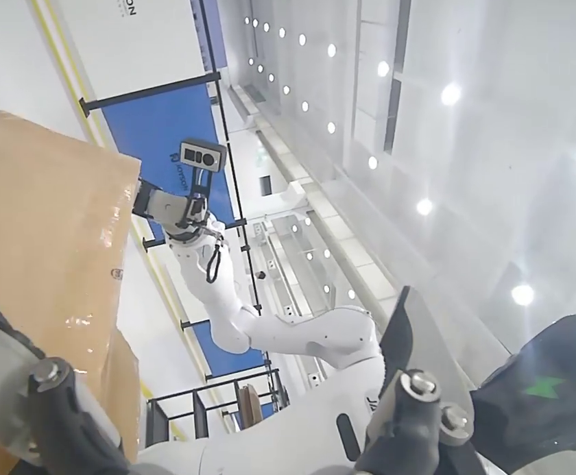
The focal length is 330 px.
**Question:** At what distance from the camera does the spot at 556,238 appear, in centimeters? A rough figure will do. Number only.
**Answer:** 388

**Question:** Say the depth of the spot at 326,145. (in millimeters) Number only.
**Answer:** 7085

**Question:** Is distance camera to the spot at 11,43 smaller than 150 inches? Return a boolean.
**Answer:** True

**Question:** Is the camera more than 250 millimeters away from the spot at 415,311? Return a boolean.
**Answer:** False

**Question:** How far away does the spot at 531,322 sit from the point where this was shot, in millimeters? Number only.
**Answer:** 4226

